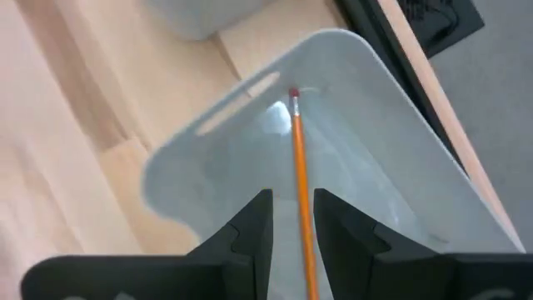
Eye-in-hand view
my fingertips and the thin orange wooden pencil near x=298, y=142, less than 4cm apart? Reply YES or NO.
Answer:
NO.
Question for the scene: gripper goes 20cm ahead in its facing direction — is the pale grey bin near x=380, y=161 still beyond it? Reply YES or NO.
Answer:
NO.
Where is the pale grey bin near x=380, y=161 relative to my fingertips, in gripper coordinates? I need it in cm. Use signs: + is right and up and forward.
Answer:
[7.7, -2.5, 9.9]
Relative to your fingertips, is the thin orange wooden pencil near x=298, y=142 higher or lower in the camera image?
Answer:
Higher.
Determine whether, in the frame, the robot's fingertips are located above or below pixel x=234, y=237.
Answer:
Above.
